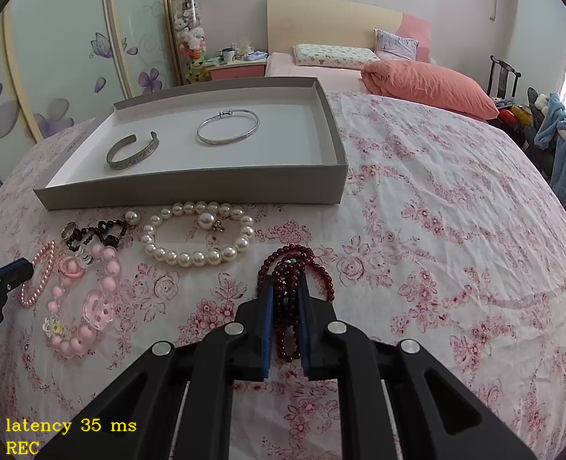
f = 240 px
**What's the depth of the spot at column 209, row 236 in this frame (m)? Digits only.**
0.153

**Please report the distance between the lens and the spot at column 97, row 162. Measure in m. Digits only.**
0.222

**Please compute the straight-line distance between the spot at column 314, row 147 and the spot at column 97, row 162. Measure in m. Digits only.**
0.265

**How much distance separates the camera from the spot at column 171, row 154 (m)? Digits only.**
0.214

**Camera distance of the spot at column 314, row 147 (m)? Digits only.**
0.211

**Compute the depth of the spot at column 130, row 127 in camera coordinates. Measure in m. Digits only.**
0.271

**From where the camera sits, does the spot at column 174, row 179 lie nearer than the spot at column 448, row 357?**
No.

